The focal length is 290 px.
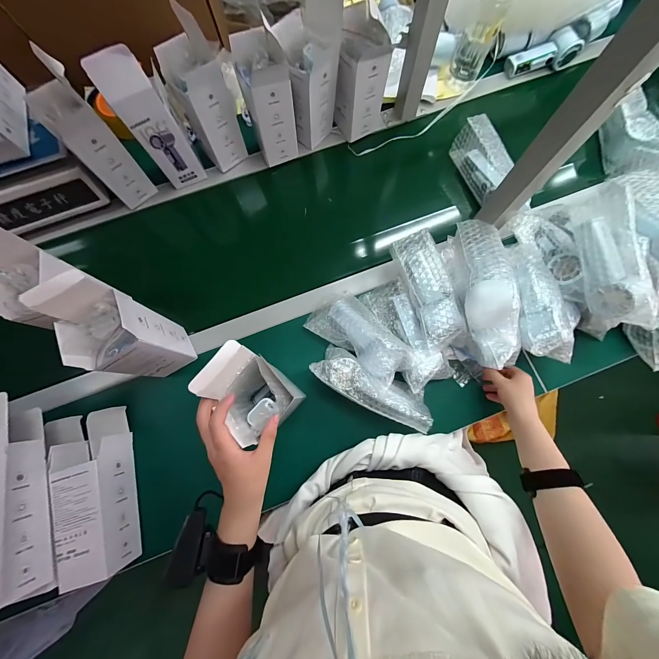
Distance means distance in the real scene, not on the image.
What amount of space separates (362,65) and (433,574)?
0.70 m

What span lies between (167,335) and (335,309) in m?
0.28

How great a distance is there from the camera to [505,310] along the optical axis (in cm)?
43.2

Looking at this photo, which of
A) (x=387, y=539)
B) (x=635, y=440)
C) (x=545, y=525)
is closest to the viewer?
(x=387, y=539)

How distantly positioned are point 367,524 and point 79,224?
29.49 inches

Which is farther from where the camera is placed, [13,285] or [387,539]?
[13,285]

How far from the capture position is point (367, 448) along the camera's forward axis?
0.45 m

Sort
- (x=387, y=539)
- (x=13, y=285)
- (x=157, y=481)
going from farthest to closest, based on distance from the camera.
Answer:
1. (x=157, y=481)
2. (x=13, y=285)
3. (x=387, y=539)

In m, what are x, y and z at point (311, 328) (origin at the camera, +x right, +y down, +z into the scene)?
(-0.033, -0.001, 0.536)

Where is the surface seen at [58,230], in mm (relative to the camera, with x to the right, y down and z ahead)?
(-525, -191, 564)

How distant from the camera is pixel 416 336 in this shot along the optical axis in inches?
19.86

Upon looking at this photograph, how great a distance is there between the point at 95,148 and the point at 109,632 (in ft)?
6.29

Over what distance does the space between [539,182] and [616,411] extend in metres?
1.35

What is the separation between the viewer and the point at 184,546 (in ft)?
1.04

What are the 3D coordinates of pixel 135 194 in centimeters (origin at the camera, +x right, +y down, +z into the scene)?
(-39.7, -27.5, 59.5)

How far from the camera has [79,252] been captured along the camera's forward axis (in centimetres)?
73.7

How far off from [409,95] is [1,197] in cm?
81.2

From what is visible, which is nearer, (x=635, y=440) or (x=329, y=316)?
(x=329, y=316)

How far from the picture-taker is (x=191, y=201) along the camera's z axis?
27.54 inches

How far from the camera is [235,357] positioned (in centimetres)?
31.9

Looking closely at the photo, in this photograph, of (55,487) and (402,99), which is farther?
(402,99)

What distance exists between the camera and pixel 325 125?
0.62 metres

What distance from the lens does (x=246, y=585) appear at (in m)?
0.32
